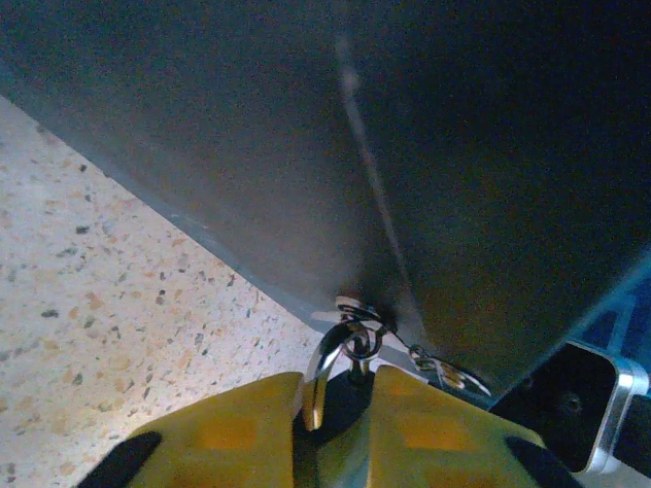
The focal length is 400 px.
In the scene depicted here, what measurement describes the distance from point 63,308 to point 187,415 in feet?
0.100

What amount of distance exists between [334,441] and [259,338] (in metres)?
0.065

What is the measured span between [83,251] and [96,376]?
0.094 ft

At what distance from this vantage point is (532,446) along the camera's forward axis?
59mm

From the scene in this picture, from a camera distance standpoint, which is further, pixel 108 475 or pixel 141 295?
pixel 141 295

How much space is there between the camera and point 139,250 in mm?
84

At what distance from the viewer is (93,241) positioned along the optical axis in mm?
74

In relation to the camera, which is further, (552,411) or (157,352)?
(552,411)

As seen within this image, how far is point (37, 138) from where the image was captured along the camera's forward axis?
6.1 centimetres

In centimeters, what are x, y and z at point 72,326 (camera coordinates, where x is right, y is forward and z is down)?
(-4.8, 7.5, 1.6)

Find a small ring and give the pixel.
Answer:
(358, 340)

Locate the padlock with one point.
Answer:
(323, 381)

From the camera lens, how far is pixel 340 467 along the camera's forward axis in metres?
0.079

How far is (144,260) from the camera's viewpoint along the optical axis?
0.280 feet

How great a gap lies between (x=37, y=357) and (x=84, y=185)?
0.032 m

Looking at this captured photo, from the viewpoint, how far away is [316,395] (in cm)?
7.9

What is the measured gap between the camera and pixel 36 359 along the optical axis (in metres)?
0.071

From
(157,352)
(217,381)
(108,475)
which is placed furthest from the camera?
(217,381)

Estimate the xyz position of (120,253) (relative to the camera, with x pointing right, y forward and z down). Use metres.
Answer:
(-0.041, 0.080, 0.002)
